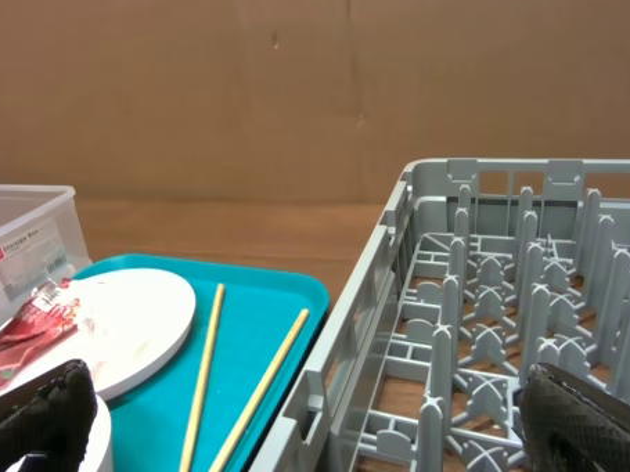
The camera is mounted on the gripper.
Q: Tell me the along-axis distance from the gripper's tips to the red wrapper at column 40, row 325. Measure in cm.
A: Approx. 25.5 cm.
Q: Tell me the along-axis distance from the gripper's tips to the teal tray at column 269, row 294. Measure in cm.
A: Approx. 31.0 cm.
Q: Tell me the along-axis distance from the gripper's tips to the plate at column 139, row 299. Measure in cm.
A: Approx. 30.9 cm.
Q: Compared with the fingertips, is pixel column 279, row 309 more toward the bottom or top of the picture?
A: Pixel column 279, row 309 is closer to the top edge than the fingertips.
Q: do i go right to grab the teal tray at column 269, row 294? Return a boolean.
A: false
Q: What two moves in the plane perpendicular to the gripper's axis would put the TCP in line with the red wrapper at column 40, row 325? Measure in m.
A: Move 0.243 m to the left and 0.184 m down.
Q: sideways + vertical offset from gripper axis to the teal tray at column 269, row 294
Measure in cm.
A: Aligning the claw with the teal tray at column 269, row 294 in the end effector's frame takes 3.9 cm to the left and 18.4 cm down.
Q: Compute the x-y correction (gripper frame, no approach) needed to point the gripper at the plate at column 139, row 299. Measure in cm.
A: The sideways and vertical offset from the gripper's axis to the plate at column 139, row 299 is 17.2 cm to the left and 19.1 cm down.
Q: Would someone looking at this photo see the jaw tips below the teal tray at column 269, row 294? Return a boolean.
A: True.
